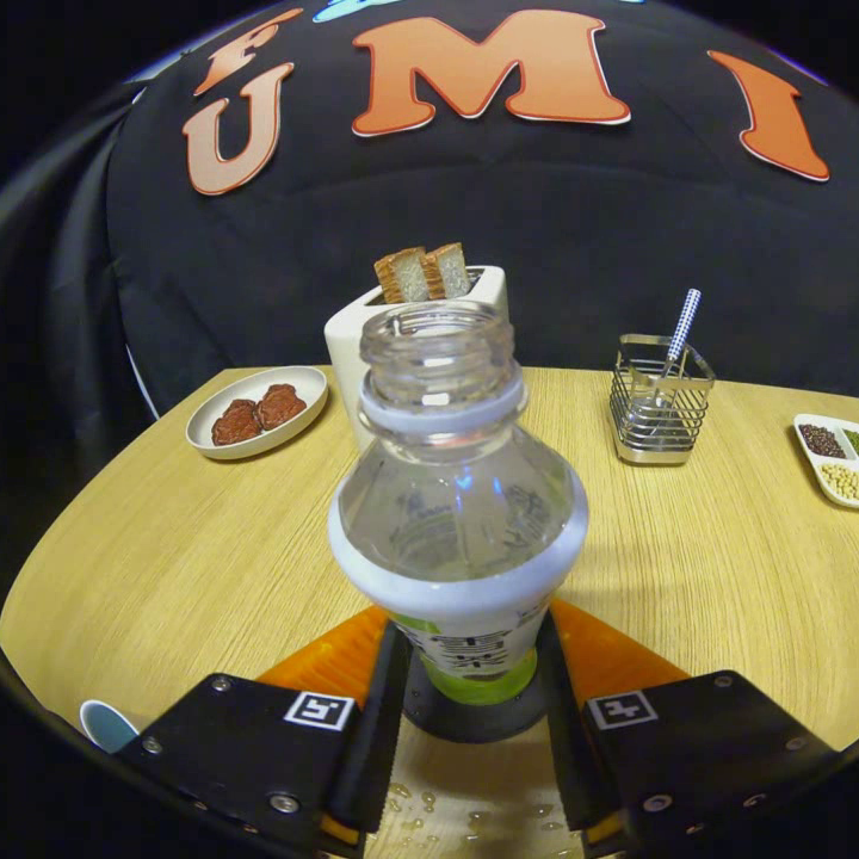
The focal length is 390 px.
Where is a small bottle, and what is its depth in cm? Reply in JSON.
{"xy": [457, 517], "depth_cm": 7.5}
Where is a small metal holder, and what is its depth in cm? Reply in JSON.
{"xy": [659, 403], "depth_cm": 30.1}
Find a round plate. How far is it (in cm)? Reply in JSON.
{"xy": [308, 379], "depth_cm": 48.2}
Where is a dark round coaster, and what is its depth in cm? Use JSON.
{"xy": [462, 723], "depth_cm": 14.3}
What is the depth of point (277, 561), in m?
0.264
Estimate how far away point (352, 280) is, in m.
0.521
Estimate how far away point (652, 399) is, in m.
0.302
